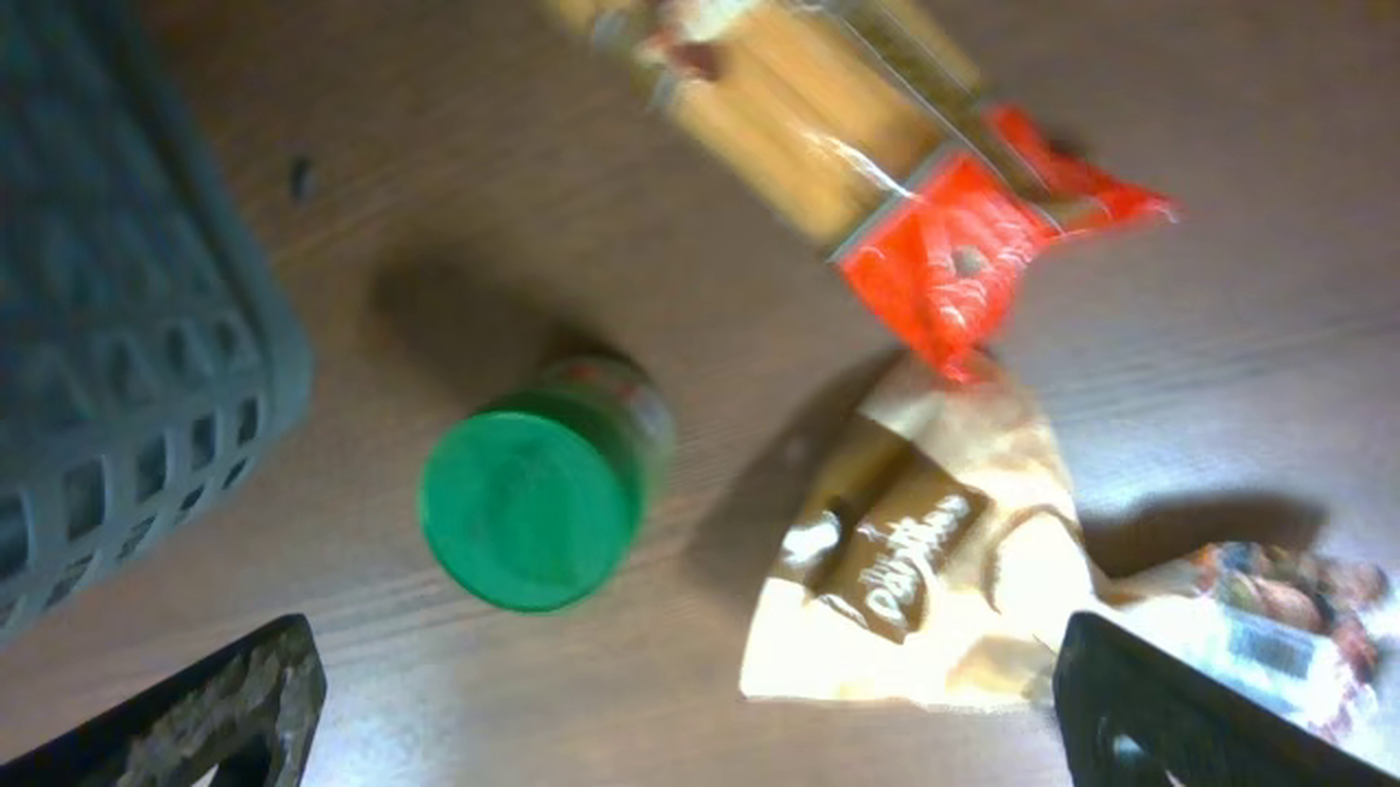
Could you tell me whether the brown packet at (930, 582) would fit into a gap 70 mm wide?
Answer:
no
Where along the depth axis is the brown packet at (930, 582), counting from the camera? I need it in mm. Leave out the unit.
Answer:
251
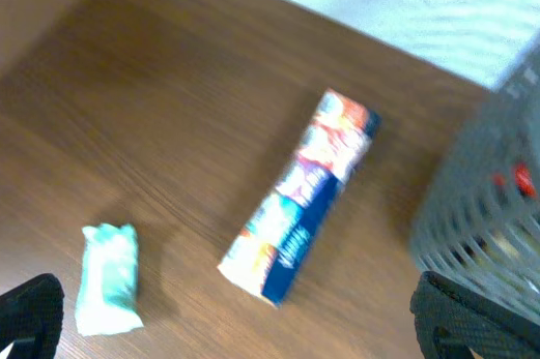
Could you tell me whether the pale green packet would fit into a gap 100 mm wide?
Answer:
yes
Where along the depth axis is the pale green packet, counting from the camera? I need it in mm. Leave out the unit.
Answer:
342
